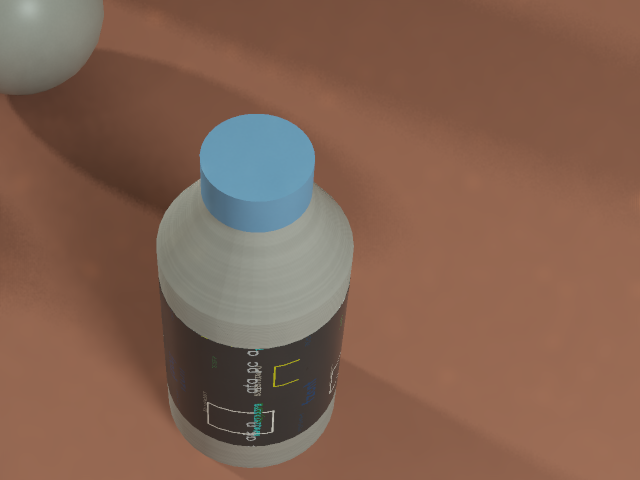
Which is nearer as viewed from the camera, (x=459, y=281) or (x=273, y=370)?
(x=273, y=370)

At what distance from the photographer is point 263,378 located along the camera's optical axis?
0.366m

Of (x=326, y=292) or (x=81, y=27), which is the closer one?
(x=326, y=292)

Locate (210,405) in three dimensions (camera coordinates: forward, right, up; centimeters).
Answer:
(38.4, -3.3, -5.0)

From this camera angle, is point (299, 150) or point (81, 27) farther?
point (81, 27)

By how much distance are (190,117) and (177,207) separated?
151 mm

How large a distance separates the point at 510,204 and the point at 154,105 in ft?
0.476

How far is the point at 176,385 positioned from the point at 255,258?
0.247ft

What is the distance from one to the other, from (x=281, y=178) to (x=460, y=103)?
20.2 cm

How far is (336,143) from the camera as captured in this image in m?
0.496

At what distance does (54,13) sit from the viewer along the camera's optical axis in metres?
0.459

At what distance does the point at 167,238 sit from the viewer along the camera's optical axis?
35.2cm

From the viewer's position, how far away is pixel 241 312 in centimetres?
34.2

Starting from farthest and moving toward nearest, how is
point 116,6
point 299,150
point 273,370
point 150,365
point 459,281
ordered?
point 116,6 > point 459,281 > point 150,365 > point 273,370 > point 299,150

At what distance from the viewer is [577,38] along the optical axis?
539 mm

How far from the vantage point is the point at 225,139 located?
333 millimetres

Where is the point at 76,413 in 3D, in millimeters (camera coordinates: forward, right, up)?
(419, -81, -57)

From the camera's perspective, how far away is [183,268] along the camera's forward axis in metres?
0.345

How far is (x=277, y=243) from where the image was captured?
335 mm

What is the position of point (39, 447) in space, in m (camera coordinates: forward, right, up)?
(0.411, -0.091, -0.067)

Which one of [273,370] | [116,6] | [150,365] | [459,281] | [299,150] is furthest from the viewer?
[116,6]

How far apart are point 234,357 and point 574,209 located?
0.180 meters

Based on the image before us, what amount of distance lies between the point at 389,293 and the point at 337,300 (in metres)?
0.101
